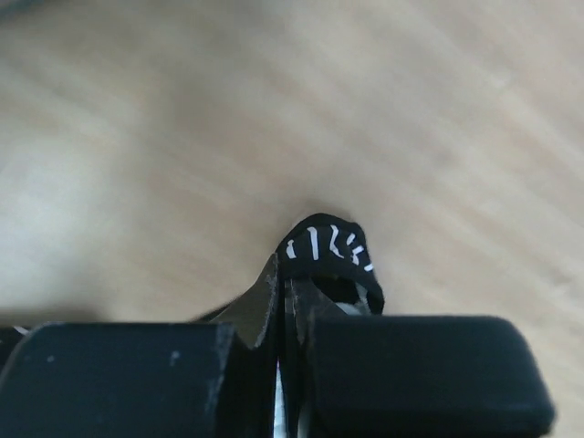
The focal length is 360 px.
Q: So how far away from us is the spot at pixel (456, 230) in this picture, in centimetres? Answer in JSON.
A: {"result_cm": 17.4}
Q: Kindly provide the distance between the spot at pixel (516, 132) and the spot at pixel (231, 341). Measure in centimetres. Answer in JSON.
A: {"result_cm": 18.5}
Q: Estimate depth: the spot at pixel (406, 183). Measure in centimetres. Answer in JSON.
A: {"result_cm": 16.4}
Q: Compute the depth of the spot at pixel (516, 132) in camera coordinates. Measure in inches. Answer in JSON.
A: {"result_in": 6.7}
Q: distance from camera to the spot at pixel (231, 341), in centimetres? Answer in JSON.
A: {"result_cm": 3.5}
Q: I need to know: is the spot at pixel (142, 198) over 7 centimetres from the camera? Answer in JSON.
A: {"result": true}
